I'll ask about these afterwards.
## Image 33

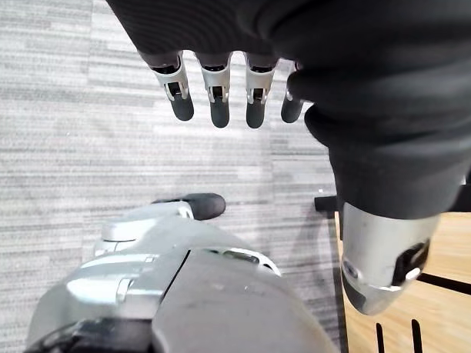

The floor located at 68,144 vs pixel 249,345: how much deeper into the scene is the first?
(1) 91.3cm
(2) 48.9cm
(2) 48.9cm

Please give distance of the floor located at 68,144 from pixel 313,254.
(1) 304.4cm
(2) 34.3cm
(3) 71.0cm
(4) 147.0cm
(3) 71.0cm

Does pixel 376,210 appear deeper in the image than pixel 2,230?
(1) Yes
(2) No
(2) No

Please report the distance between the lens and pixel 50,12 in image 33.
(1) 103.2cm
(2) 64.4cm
(2) 64.4cm

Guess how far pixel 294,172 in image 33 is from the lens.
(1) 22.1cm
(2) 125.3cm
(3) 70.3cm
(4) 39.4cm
(3) 70.3cm

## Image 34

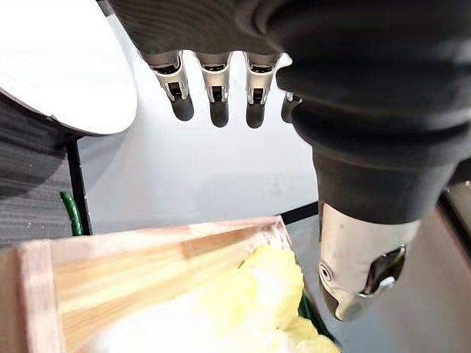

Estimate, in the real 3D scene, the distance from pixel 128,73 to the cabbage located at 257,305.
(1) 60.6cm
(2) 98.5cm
(2) 98.5cm

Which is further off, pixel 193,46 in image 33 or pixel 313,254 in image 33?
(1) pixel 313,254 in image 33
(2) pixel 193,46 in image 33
(1) pixel 313,254 in image 33

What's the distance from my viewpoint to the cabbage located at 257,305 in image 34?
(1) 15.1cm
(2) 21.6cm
(2) 21.6cm

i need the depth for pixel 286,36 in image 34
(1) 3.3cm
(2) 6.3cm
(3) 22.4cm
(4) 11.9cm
(2) 6.3cm

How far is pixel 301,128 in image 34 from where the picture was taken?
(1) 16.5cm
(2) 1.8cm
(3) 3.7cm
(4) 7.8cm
(4) 7.8cm

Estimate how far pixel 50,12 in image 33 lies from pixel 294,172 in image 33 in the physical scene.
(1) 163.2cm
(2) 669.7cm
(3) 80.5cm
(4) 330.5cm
(3) 80.5cm

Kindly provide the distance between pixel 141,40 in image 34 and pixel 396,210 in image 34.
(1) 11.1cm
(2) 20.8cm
(1) 11.1cm

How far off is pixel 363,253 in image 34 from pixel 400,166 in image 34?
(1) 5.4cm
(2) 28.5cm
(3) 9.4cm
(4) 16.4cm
(1) 5.4cm

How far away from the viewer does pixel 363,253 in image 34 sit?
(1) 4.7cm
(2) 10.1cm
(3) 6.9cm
(2) 10.1cm

